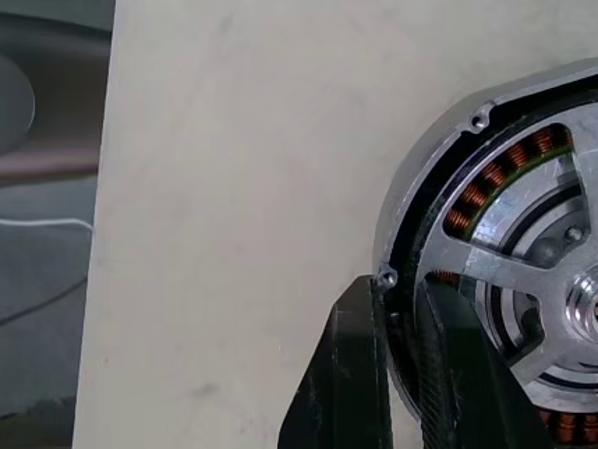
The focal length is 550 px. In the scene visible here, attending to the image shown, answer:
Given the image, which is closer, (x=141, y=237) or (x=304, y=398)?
(x=304, y=398)

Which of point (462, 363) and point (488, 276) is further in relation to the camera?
point (488, 276)

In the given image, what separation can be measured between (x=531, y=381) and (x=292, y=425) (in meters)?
0.052

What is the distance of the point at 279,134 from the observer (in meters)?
0.145

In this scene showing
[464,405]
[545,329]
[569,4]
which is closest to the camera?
[464,405]

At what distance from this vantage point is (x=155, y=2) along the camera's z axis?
148 millimetres

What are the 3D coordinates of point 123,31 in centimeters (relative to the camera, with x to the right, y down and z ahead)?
(-4.7, -5.2, 14.9)

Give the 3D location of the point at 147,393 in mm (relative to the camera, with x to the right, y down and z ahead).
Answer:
(-40, 45, 150)

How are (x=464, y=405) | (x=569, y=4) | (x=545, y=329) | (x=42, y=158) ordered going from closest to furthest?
(x=464, y=405) < (x=545, y=329) < (x=569, y=4) < (x=42, y=158)

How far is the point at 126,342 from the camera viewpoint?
5.91 inches

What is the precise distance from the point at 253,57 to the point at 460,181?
0.075 metres

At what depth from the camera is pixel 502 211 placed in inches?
3.75

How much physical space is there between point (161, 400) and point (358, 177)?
7.9 centimetres

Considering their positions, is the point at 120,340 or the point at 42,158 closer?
the point at 120,340

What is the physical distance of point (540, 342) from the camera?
95 millimetres

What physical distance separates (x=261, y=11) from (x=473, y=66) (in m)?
0.057

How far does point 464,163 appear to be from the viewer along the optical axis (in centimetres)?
9.4

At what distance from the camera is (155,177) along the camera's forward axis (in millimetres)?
149

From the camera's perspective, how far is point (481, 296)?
98 millimetres

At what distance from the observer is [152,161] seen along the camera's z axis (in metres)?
0.149

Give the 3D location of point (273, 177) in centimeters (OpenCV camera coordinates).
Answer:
(-0.6, -1.2, 14.5)

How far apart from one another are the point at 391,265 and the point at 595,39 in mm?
87

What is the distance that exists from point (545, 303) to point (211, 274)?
0.086 m
